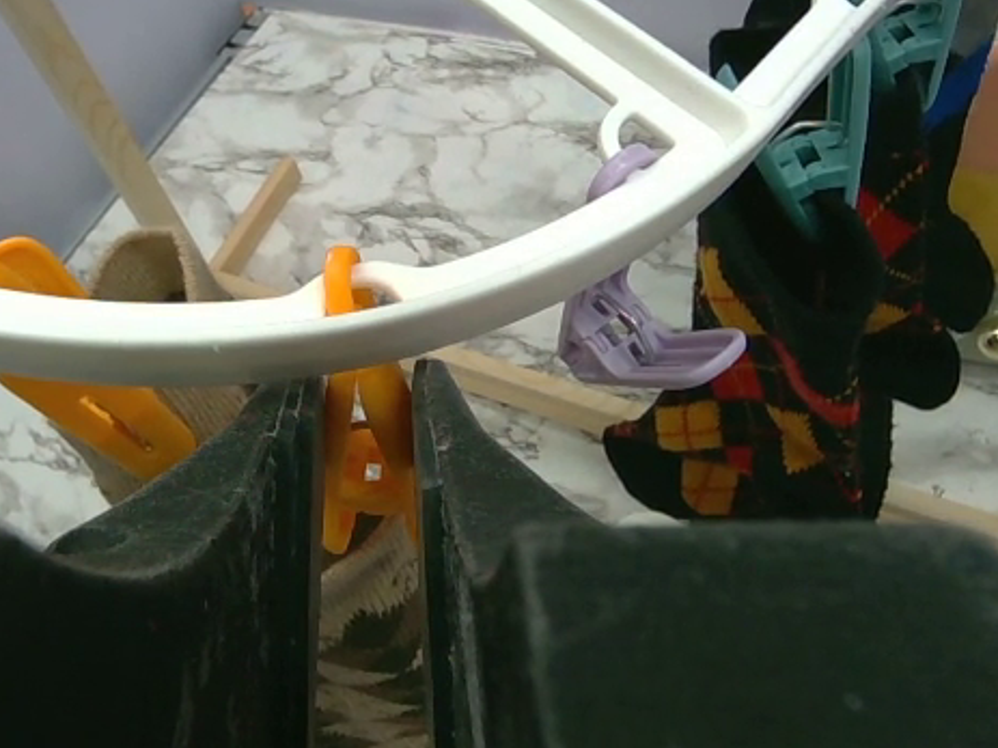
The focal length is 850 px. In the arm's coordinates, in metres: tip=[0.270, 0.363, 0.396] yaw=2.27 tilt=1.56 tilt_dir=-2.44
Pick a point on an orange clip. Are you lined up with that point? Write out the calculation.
Orange clip: at (367, 471)
Going straight down, the gripper lands at: (367, 381)
Offset right in the image: about -0.002 m
Offset up in the image: about -0.012 m
Image right, in the arm's axes = (cos(yaw), sin(yaw)) = (cos(2.27), sin(2.27)) = (-0.644, 0.765)
Image up, in the arm's axes = (-sin(yaw), cos(yaw)) = (-0.765, -0.644)
Move = offset right * image right + offset up * image up = -0.002 * (-0.644, 0.765) + (-0.012) * (-0.765, -0.644) = (0.010, 0.006) m
New position = tip + move = (0.270, 0.363) + (0.010, 0.006) = (0.280, 0.369) m
Distance to move = sqrt(0.010^2 + 0.006^2) = 0.012 m
Lined up (within 0.02 m)? 0.012 < 0.02, so yes
